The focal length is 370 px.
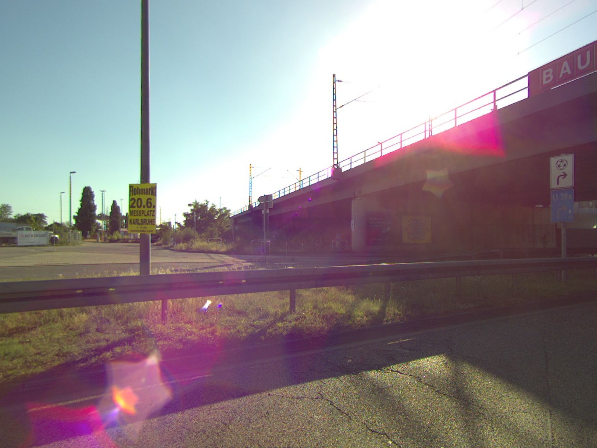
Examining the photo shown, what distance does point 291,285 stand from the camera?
17.7 feet

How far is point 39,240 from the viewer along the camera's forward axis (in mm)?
45984

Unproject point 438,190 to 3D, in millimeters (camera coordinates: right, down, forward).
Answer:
(12133, -2799, 32636)

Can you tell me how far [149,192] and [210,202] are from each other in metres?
53.2

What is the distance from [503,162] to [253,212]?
183ft

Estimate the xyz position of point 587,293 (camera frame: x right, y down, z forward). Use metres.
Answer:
(6.60, 1.53, 8.74)

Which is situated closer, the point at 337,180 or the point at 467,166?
the point at 467,166

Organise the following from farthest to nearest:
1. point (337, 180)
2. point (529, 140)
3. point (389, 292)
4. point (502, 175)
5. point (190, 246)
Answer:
point (337, 180) → point (190, 246) → point (502, 175) → point (529, 140) → point (389, 292)

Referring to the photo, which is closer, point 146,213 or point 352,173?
point 146,213

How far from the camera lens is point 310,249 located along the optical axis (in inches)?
1215

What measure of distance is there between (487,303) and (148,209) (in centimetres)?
650

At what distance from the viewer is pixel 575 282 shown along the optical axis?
9496 millimetres

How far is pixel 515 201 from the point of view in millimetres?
46271

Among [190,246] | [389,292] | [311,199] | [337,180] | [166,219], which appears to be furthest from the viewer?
[166,219]

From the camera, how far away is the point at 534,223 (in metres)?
43.3

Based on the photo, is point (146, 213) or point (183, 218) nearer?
point (146, 213)

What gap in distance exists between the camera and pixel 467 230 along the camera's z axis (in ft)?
127

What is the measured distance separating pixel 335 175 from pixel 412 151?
10.3m

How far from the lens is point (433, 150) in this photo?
21848mm

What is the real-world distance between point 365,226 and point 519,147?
15964 mm

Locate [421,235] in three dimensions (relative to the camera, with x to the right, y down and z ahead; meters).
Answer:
(11.67, 1.08, 35.72)

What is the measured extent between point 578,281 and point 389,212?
24703 millimetres

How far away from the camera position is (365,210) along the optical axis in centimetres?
3292
